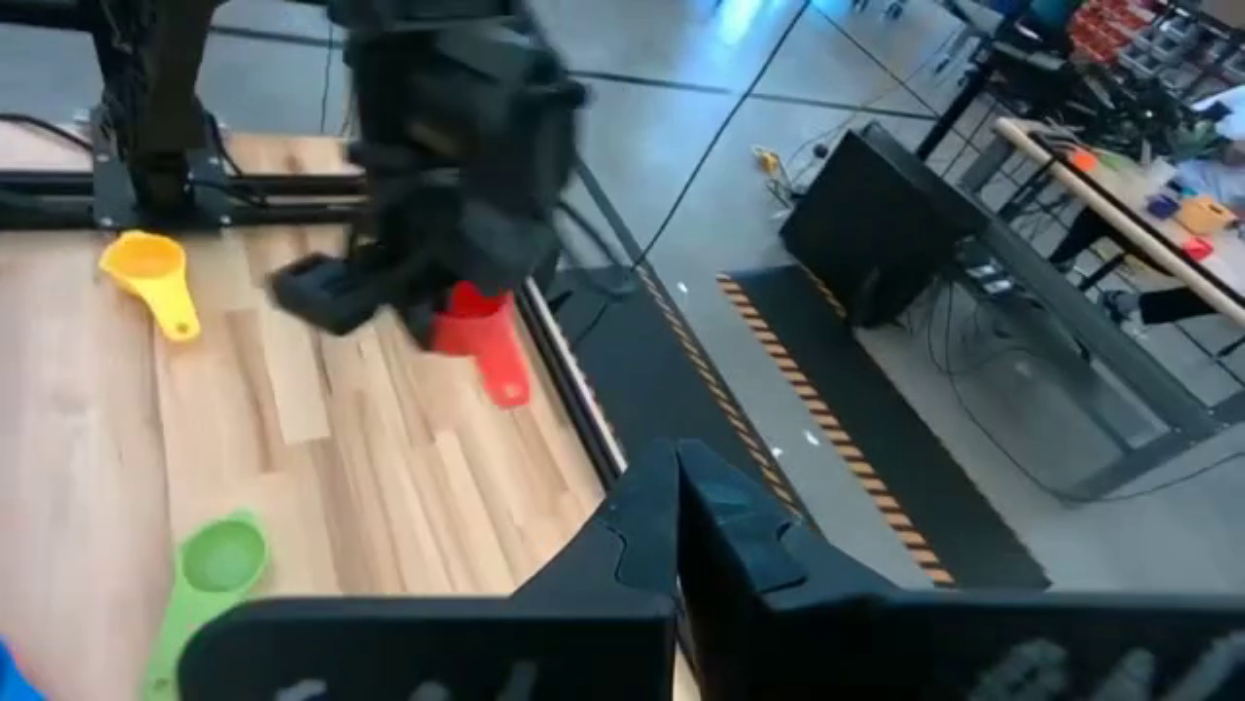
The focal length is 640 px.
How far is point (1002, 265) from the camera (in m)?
2.375
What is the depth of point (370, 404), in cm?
65.9
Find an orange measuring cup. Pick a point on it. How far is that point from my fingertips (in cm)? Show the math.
Where the fingertips would meet: at (679, 462), depth ≈ 10.9 cm
Orange measuring cup: at (144, 256), depth ≈ 64.8 cm
Ahead = object depth - fingertip depth = 64.8 - 10.9 = 53.9 cm
Right of the fingertips ≈ -49.8 cm
Down from the fingertips ≈ -12.0 cm
Distance = sqrt(ahead^2 + right^2 + down^2) = sqrt(53.9^2 + (-49.8)^2 + (-12.0)^2) = 74.4 cm
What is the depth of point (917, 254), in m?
2.313
